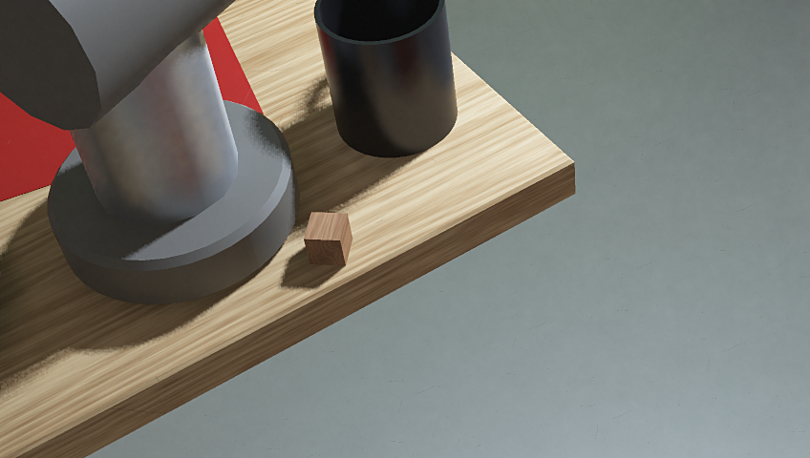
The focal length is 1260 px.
Q: Camera-wise, the block at pixel (328, 239) or the spot at pixel (465, 38), which is closer?
A: Measured from the camera, the closer of the block at pixel (328, 239) and the spot at pixel (465, 38) is the block at pixel (328, 239).
Q: Please verify whether the lens is less than 2 metres from the spot at pixel (8, 110).
A: Yes
Q: Give the depth of the spot at pixel (259, 376) relative to the camera. (Unit: meters)
A: The range from the camera to the spot at pixel (259, 376) is 1.81 metres.
